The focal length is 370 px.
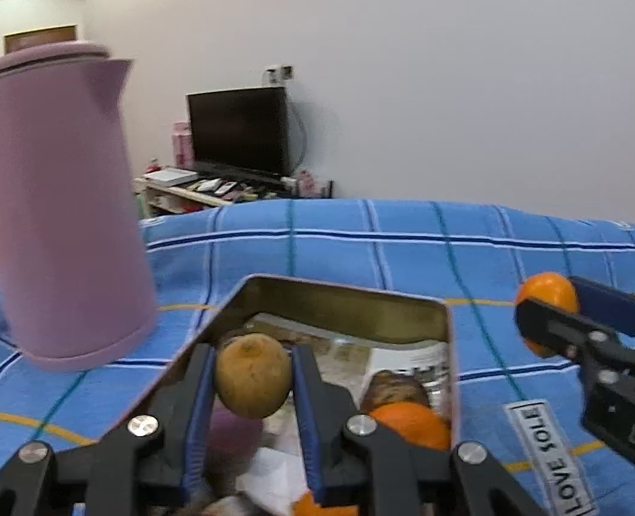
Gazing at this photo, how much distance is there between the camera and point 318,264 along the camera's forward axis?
12.75 inches

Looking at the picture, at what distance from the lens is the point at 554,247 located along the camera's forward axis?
0.35 m

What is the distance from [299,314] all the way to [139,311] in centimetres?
12.3

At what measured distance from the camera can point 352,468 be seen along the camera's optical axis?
71 mm

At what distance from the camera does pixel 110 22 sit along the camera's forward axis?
8.294 feet

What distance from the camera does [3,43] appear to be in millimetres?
2282

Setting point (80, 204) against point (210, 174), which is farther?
point (210, 174)

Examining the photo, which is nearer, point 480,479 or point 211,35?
point 480,479

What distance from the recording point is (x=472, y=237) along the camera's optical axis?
356mm

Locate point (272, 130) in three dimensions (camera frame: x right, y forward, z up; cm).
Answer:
(-20.0, 167.2, 60.7)

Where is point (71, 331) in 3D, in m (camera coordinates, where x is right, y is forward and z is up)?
(-0.169, 0.211, -0.052)

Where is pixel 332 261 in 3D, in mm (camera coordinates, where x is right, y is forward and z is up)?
(14, 325, -3)

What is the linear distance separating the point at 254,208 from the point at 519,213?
11.81 inches

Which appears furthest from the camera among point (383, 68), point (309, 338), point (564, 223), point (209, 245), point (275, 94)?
point (275, 94)

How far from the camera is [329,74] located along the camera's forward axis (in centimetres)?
153.8

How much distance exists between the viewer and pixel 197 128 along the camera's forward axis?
198.7 centimetres

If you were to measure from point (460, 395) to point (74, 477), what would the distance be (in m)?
0.23

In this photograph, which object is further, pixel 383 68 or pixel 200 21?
pixel 200 21

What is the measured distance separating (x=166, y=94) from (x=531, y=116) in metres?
2.32

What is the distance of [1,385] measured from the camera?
0.18 metres

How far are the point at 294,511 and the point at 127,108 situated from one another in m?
3.41

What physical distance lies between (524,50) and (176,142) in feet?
6.79

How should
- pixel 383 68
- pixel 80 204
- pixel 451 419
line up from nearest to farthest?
pixel 451 419 → pixel 80 204 → pixel 383 68
